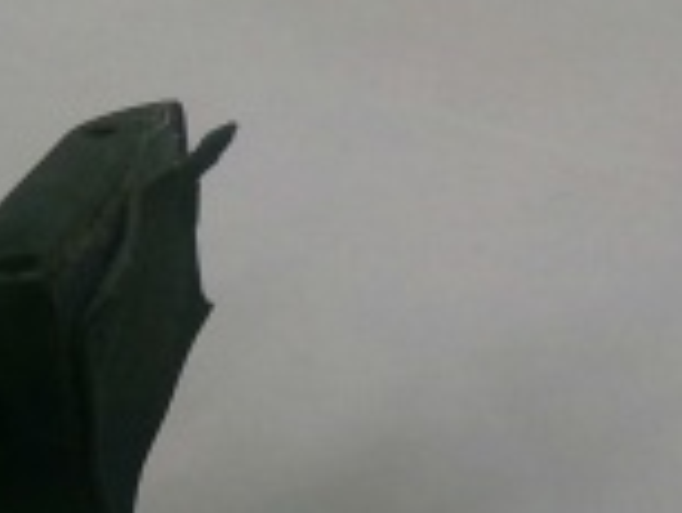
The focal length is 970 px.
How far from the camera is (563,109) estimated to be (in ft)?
0.648

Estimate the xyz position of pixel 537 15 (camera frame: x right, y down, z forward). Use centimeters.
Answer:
(4.5, -5.5, 21.8)

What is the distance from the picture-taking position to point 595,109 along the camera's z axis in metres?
0.198

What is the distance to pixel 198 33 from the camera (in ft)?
0.663

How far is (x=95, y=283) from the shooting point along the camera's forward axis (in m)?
0.082

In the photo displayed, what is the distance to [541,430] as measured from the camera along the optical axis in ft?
0.487

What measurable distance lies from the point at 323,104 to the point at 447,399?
6.9 centimetres

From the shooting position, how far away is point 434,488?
0.462 ft

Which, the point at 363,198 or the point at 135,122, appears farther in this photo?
the point at 363,198

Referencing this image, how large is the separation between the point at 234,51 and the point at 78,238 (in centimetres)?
12.5

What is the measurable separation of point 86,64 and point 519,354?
101mm

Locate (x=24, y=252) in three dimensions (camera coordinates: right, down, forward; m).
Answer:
(-0.025, 0.000, 0.078)

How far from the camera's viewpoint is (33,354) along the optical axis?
77 mm

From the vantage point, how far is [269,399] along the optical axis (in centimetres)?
14.8

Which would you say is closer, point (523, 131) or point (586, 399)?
point (586, 399)

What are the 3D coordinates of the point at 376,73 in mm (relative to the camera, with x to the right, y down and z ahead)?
(8, -38, 199)

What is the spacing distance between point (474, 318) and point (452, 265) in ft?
0.038

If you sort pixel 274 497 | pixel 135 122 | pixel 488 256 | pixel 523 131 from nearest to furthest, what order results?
pixel 135 122, pixel 274 497, pixel 488 256, pixel 523 131

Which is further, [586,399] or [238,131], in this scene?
[238,131]

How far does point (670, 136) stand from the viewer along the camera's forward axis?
0.195 meters

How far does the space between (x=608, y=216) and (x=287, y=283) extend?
63 millimetres

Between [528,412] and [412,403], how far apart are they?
0.72 inches

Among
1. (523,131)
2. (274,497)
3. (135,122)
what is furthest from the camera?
(523,131)
